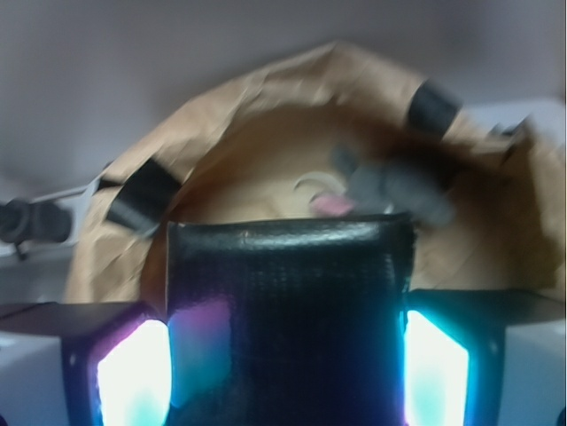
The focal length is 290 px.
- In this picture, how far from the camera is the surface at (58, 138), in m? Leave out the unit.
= 0.204
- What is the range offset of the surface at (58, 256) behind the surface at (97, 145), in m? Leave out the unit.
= 0.047
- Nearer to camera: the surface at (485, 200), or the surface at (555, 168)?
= surface at (555, 168)
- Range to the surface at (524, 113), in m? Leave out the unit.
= 0.207
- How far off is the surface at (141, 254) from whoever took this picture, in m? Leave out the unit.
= 0.138
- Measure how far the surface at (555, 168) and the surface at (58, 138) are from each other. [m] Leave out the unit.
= 0.285
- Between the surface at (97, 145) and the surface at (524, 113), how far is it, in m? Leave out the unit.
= 0.330
